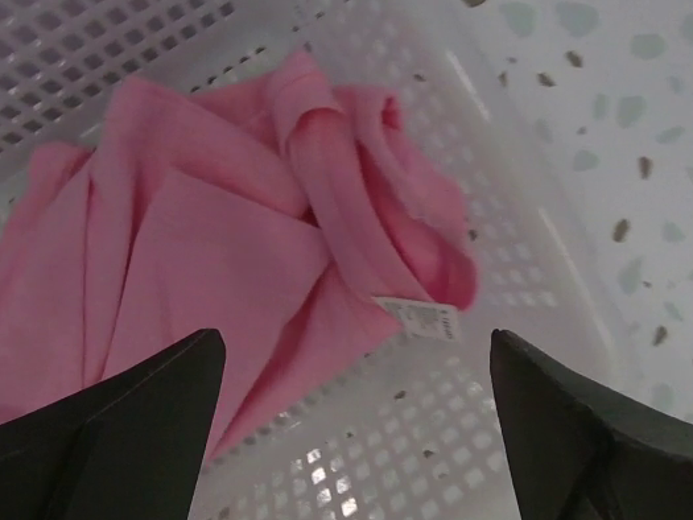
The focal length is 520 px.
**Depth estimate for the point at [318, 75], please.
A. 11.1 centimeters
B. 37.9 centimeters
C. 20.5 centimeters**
C

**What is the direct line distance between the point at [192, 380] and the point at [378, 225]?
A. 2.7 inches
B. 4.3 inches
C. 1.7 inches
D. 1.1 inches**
B

